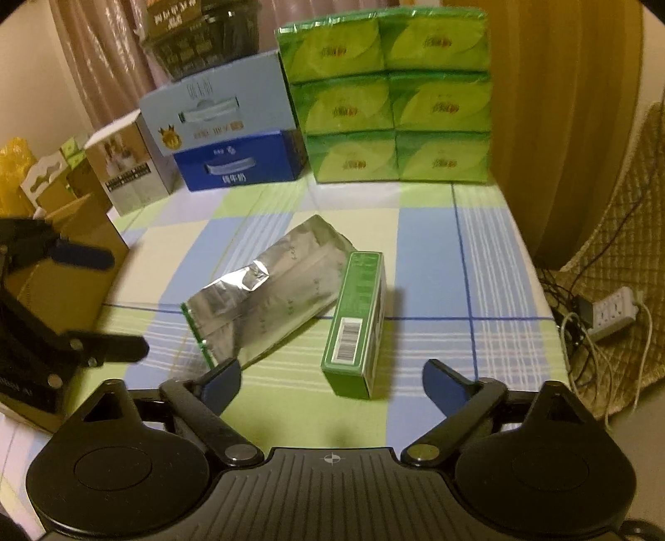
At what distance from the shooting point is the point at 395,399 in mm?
243

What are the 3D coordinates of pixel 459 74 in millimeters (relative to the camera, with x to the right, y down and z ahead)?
(159, -262, 293)

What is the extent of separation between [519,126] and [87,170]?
1.50m

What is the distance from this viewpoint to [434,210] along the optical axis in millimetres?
385

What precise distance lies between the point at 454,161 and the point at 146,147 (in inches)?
21.02

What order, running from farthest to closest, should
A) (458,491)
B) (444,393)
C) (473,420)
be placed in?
(444,393) → (473,420) → (458,491)

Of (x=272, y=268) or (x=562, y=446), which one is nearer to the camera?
(x=562, y=446)

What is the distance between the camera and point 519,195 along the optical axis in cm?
65.8

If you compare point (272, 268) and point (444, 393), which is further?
point (272, 268)

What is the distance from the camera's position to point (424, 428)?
22.1 centimetres

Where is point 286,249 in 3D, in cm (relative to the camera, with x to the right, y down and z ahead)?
(-3.9, -3.6, 28.5)

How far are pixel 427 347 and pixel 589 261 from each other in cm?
67.9

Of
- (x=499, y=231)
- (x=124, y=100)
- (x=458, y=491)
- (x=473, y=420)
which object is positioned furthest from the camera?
(x=124, y=100)

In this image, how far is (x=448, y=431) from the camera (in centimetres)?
6.4

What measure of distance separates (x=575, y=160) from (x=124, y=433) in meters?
0.88

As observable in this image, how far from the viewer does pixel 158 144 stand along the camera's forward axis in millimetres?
468

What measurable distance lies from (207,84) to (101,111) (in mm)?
1809

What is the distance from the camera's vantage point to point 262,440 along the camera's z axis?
23.8cm

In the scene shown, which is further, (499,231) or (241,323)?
(499,231)

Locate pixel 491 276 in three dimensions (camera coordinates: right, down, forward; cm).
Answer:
(17.3, -1.4, 30.4)

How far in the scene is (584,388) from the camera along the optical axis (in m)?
0.47

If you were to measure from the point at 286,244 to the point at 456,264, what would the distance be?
18.3 cm

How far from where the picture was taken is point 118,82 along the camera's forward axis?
3.987 ft
